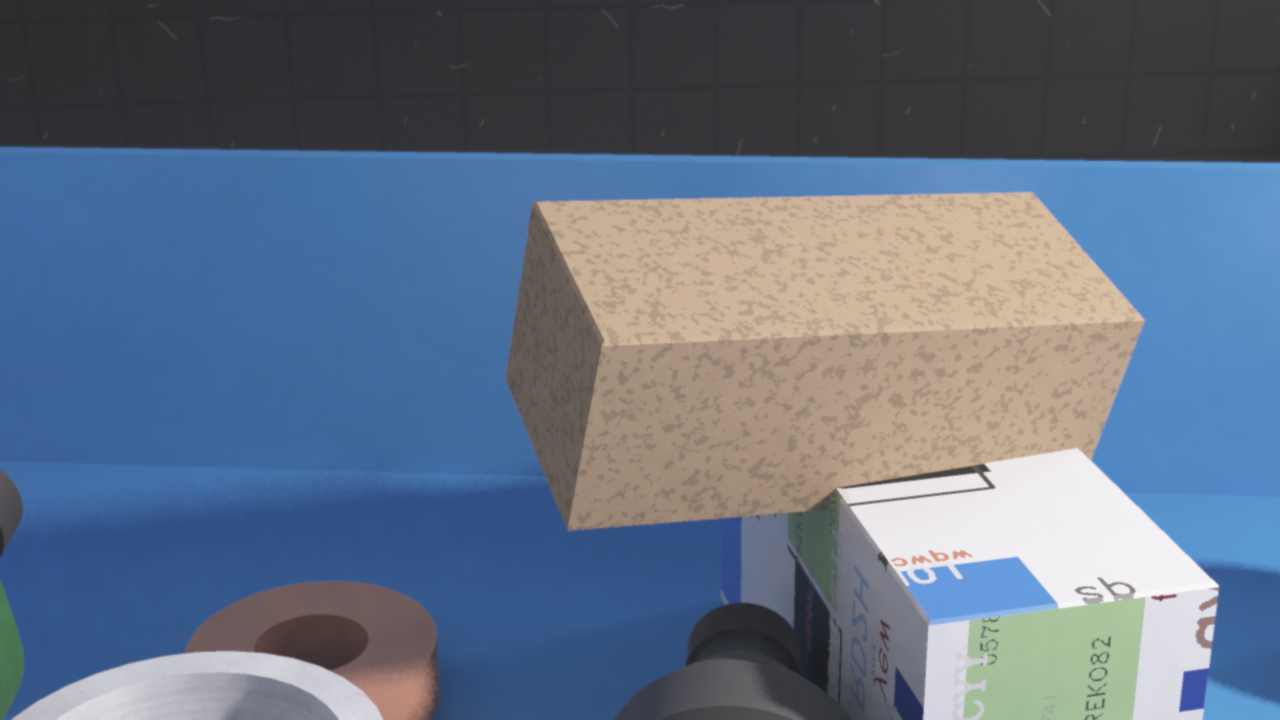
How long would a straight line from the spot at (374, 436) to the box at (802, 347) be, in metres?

about 0.275m

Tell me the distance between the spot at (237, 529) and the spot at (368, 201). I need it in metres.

about 0.119m

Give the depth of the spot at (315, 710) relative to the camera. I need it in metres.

about 0.453m

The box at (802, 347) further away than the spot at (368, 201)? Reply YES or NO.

NO

